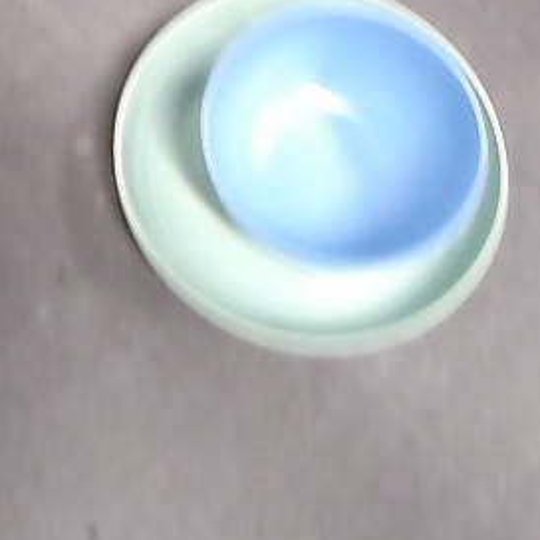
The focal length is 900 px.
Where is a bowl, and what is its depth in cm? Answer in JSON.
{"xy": [342, 135], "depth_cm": 46.9}
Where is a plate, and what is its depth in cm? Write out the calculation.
Location: (159, 189)
Edges: (114, 166), (507, 166)
Apparent span = 507 − 114 = 393 px
Real span ≈ 20.5 cm
Distance from the camera = focal length × real span / apparent span = 900 × 20.5 / 393 = 46.9 cm
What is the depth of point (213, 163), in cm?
42.1
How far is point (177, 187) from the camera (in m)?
0.451
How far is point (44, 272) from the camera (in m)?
0.435
